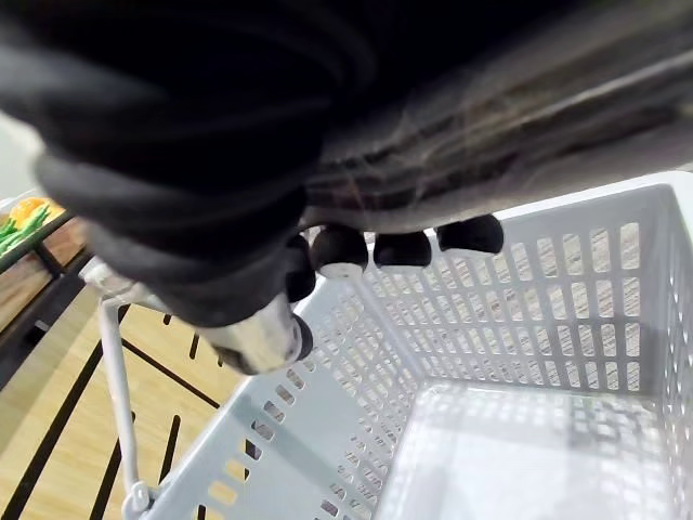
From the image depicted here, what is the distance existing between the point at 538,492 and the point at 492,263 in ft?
0.62

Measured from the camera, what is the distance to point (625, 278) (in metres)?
0.22

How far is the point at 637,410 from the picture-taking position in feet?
0.87

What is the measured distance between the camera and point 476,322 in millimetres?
304

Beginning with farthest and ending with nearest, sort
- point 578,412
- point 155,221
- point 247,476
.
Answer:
point 578,412 > point 247,476 > point 155,221

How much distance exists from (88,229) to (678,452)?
34.6cm

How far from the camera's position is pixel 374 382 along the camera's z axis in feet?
1.07

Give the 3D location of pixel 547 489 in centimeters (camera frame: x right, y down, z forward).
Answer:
(16.9, 17.5, 26.3)

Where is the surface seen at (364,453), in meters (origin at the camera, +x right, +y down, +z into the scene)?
(0.025, 0.168, 0.306)

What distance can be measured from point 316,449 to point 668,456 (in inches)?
10.39

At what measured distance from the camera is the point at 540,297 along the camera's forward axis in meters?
0.26

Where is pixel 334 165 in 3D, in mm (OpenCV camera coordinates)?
(-1, -25, 76)

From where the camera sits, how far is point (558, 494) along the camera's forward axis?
10.13 inches

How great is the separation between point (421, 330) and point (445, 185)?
286mm

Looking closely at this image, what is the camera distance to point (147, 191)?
49mm

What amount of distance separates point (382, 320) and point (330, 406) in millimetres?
106

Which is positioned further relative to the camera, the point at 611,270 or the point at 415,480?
the point at 415,480

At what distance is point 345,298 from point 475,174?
0.791 feet

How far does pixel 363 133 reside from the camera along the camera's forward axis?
0.07 meters

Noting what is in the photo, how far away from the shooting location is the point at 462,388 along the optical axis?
14.10 inches

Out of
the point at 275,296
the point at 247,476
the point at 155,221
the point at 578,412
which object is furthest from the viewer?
the point at 578,412

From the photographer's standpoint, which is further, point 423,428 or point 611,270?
point 423,428

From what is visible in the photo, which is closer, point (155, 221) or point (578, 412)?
point (155, 221)
